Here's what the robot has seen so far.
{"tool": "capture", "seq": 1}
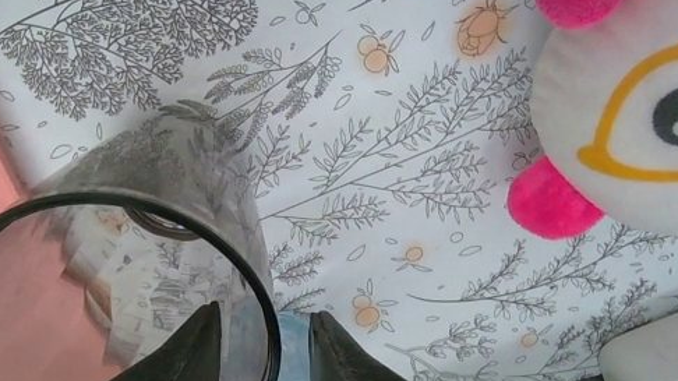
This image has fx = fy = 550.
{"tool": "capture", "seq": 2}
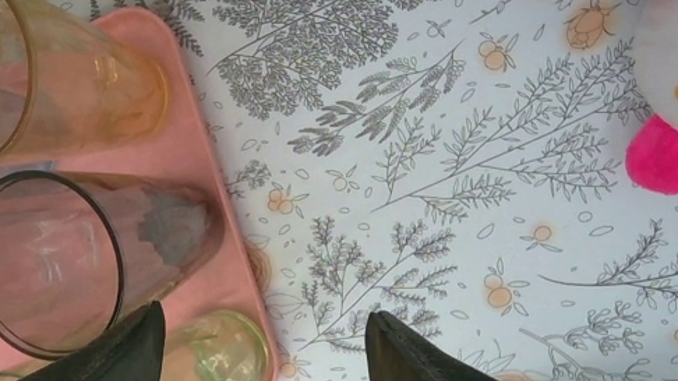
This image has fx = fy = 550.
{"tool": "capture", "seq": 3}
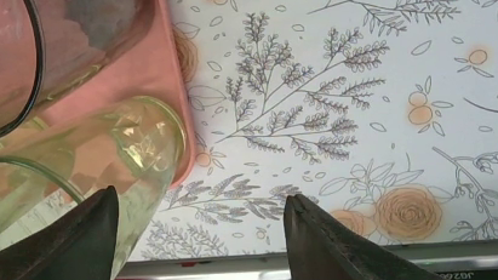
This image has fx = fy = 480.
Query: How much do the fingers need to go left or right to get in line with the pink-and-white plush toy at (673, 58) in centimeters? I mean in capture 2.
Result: right: 16.8 cm
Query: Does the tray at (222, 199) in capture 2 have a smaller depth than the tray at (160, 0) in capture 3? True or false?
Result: false
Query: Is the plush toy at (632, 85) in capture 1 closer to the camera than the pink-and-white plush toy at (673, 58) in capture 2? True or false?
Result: true
